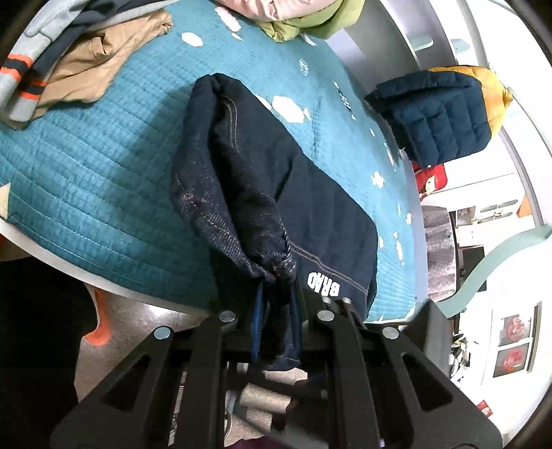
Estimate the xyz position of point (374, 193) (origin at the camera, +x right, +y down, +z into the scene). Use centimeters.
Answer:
(32.6, -9.8, 64.2)

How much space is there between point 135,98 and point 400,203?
1081 mm

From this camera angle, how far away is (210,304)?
0.666 ft

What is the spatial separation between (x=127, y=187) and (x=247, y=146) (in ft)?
0.454

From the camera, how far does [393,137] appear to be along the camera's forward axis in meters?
1.212

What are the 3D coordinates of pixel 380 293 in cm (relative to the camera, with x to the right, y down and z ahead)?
(31.1, 20.7, 55.0)

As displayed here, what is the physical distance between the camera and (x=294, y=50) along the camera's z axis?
47.7 centimetres

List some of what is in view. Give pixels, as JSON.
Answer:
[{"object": "teal quilted bed cover", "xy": [86, 172]}]

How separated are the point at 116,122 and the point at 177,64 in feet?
0.432

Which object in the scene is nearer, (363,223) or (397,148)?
(363,223)

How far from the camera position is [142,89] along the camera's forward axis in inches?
6.83

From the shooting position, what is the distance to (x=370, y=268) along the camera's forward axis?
1.407 feet

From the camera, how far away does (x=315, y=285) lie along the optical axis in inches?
10.91

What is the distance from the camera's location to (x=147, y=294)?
6.32 inches

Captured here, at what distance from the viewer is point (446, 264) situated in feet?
2.904

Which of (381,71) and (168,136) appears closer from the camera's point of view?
(168,136)

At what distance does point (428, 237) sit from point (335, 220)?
39.75 inches

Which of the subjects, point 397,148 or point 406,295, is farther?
point 397,148
